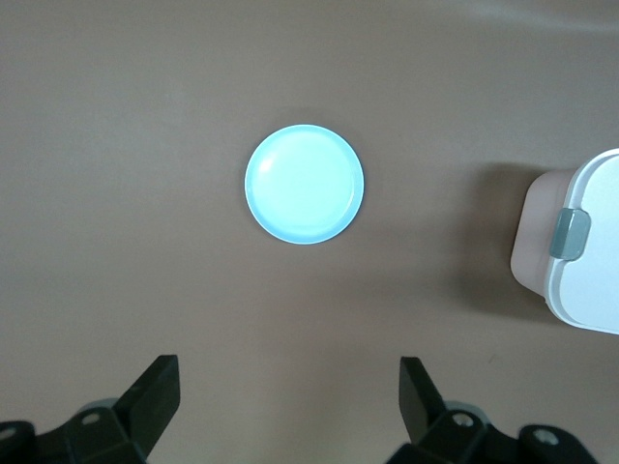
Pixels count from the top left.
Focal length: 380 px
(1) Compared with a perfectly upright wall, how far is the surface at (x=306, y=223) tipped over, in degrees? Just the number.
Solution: 88
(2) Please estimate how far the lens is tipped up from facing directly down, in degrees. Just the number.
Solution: 8
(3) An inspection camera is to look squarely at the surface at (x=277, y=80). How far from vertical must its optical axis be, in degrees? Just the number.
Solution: 0
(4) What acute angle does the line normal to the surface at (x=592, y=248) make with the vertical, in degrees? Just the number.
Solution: 1
